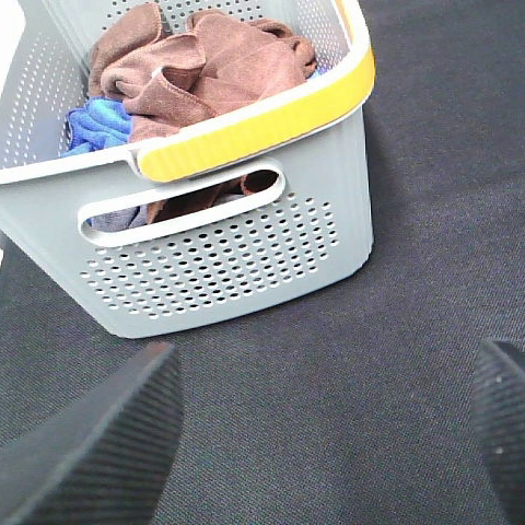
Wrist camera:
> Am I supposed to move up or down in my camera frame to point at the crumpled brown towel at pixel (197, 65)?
up
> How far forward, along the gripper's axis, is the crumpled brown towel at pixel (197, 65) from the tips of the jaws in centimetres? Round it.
40 cm
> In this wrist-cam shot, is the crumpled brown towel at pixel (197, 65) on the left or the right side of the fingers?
left
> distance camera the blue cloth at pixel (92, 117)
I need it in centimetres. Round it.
48 cm
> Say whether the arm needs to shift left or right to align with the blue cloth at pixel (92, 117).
left
